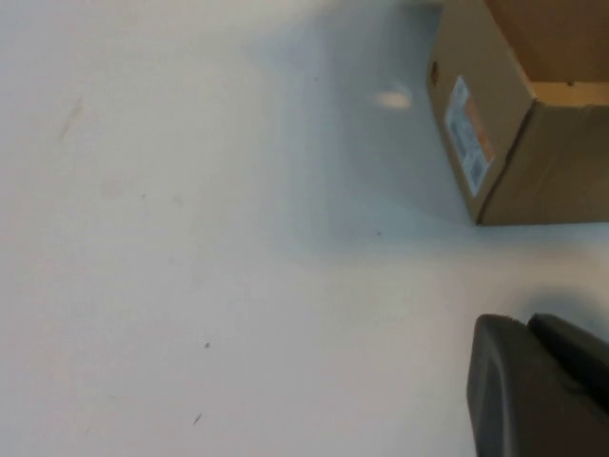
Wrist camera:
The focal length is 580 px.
depth from camera for pixel (68, 317)
a) 24.2cm
b) 41.3cm
-> b
83cm: is pixel (455, 337) farther than that from the camera?
a) Yes
b) No
-> b
Let me know how far beyond pixel (520, 350) pixel (20, 37) sits along the viewing direction.
a) 26.9cm
b) 53.0cm
-> b
What distance separates pixel (271, 417) from the camera?
a) 104.8cm
b) 37.6cm
c) 22.5cm
d) 62.8cm
-> b
Along the viewing direction, how far away is pixel (594, 84)?
a) 137.3cm
b) 293.3cm
c) 64.3cm
-> c
what is distance of pixel (548, 347) to the camera
a) 1.2cm
b) 2.4cm
c) 4.8cm
d) 9.6cm
-> d
